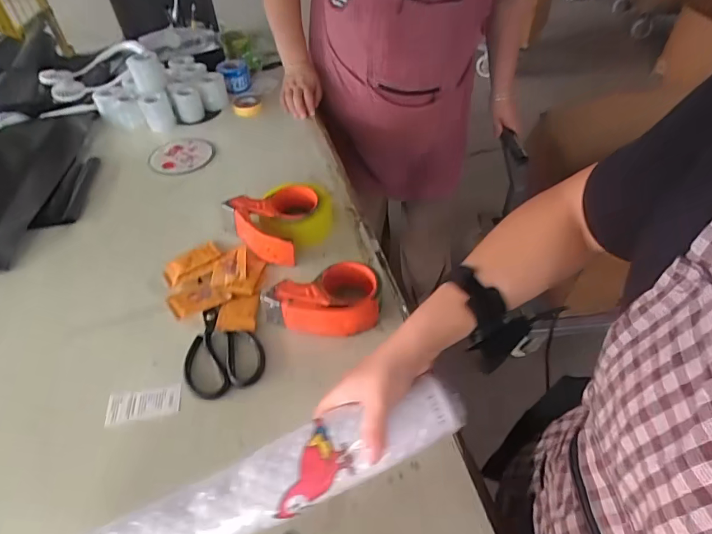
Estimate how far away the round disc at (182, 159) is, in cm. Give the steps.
Endpoints: (148, 164), (215, 147)
Physical size ≈ 14.8 cm
Size in the image = √((215 - 148)² + (164 - 147)²) = 69 px
Focal length ≈ 450 px
Distance from the camera = focal length · physical size / size in the image = 450 · 14.8 / 69 = 96.5 cm
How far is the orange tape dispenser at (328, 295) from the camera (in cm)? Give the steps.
Endpoints: (267, 319), (379, 284)
Physical size ≈ 16.4 cm
Size in the image = √((379 - 267)² + (319 - 284)²) = 117 px
Distance from the camera = focal length · physical size / size in the image = 450 · 16.4 / 117 = 63.1 cm
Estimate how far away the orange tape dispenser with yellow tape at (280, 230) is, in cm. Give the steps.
Endpoints: (233, 224), (333, 224)
Physical size ≈ 16.7 cm
Size in the image = 333 - 233 = 100 px
Distance from the camera = focal length · physical size / size in the image = 450 · 16.7 / 100 = 75.2 cm
